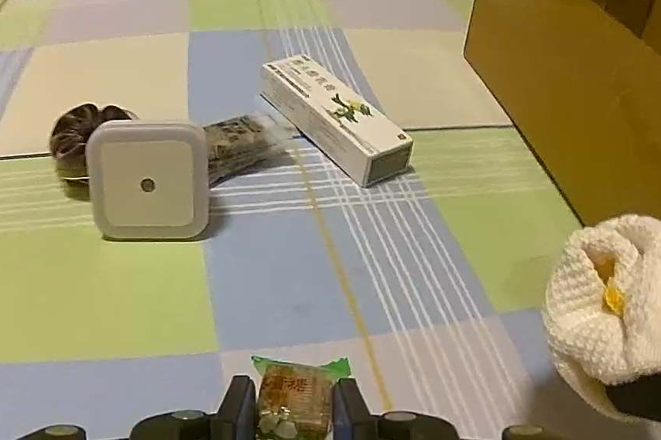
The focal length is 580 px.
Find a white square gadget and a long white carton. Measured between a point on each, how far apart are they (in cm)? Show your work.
White square gadget: at (146, 169), depth ≈ 29.3 cm
Long white carton: at (352, 134), depth ≈ 36.0 cm
Difference across the image ≈ 11.7 cm
Depth difference = 36.0 - 29.3 = 6.7 cm
Distance = √(difference across the image² + depth difference²) = √(11.7² + 6.7²) = 13.5 cm
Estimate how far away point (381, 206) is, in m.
0.351
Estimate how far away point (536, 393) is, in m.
0.259
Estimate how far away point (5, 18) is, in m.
0.517
